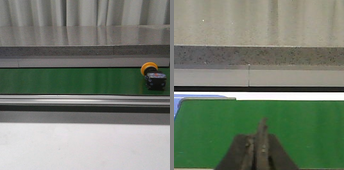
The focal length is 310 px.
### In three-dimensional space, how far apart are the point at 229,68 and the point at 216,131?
0.260m

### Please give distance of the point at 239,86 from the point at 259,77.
0.045m

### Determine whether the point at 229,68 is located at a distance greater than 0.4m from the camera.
yes

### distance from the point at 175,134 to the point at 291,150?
0.133m

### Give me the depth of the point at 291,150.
0.334m

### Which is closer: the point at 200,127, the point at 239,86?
the point at 200,127

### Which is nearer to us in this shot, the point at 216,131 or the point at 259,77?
the point at 216,131

